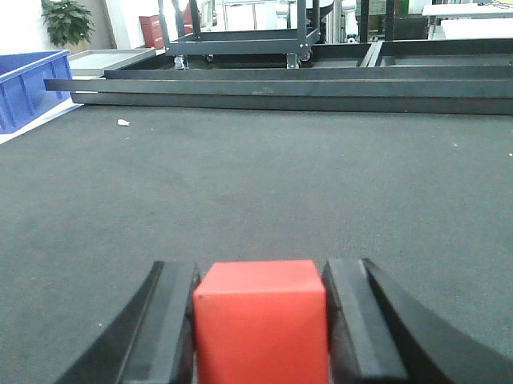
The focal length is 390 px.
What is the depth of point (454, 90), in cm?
86.9
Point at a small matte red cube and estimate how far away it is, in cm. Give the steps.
Location: (260, 321)
Opposite edges: (194, 324), (327, 321)
Apparent size = √((327 − 194)² + (324 − 321)²) = 133 px
True size ≈ 3.2 cm
Depth = focal length × true size ÷ apparent size = 390 × 3.2 ÷ 133 = 9.4 cm
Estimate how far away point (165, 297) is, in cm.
9.6
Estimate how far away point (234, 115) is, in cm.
103.5
